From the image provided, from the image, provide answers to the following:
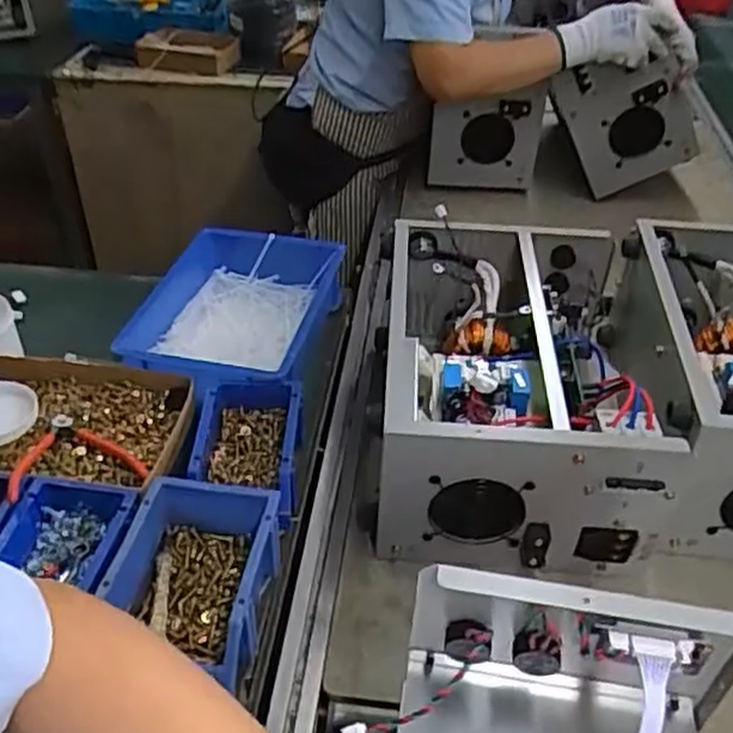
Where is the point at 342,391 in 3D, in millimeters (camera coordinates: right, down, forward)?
(-31, 32, 974)

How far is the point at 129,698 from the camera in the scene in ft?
0.97

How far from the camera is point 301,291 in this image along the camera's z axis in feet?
3.44

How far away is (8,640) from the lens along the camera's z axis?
0.980 ft

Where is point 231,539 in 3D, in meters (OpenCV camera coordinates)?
(-0.128, 0.164, 0.718)

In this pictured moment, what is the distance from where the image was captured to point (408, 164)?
1.34 meters

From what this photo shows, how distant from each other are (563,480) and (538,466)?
2.8cm

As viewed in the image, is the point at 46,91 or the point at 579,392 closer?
the point at 579,392

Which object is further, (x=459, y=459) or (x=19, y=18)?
(x=19, y=18)

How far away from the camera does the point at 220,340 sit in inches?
37.30

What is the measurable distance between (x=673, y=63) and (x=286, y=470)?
2.896 feet

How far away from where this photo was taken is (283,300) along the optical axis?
3.383 feet

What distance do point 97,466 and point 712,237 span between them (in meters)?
0.76

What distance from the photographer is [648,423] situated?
2.233ft

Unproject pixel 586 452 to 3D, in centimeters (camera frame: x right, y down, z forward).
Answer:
(18.7, 7.3, 65.0)

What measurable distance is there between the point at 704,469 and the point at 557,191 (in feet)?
2.55

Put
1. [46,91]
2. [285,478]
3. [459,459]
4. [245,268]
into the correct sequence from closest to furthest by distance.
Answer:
1. [459,459]
2. [285,478]
3. [245,268]
4. [46,91]

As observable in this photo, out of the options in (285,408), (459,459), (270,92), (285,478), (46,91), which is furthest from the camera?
(46,91)

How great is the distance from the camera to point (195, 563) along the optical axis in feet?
2.30

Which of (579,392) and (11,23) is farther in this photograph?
(11,23)

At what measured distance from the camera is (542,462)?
2.160ft

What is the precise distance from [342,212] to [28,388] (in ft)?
2.40

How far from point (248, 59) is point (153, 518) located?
143.6cm
